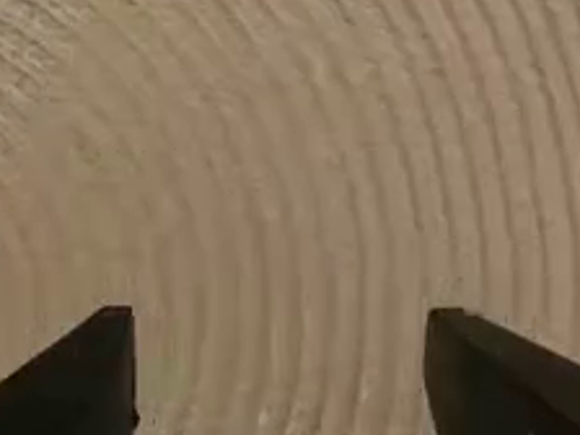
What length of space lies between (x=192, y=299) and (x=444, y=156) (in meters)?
0.050

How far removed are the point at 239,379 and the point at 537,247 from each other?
56mm

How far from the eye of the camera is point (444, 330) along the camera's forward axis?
10.3 cm

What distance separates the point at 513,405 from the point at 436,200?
68mm

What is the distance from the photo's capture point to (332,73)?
0.147 metres

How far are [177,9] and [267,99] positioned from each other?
0.072 feet

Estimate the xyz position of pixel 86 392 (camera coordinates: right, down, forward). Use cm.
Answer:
(-1.9, 1.6, 7.9)

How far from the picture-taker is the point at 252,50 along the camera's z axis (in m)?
0.146

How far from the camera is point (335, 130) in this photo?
0.147 m

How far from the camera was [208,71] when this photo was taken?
145 mm

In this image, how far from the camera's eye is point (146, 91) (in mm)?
144

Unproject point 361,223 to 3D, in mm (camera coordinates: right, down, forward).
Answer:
(12, 1, 148)

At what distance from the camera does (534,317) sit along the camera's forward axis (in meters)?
0.151

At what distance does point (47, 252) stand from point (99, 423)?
6.7 centimetres

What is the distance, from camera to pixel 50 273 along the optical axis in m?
0.143

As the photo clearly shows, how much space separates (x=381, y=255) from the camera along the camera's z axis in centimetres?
14.8

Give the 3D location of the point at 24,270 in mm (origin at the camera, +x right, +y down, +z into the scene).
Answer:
(-46, 9, 143)

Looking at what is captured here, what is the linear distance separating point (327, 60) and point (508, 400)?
7.7 centimetres
